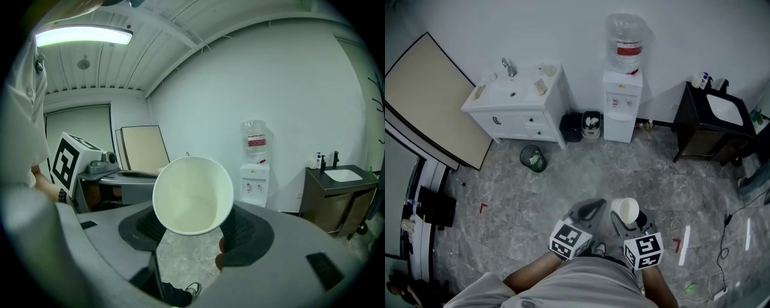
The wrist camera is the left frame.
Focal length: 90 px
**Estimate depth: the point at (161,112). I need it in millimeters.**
2000mm

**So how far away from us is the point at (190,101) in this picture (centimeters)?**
143.0cm

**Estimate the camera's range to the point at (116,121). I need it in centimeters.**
170.4cm

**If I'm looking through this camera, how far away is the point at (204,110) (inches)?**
51.5in

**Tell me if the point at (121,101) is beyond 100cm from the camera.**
yes

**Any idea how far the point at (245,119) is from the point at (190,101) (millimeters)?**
955mm

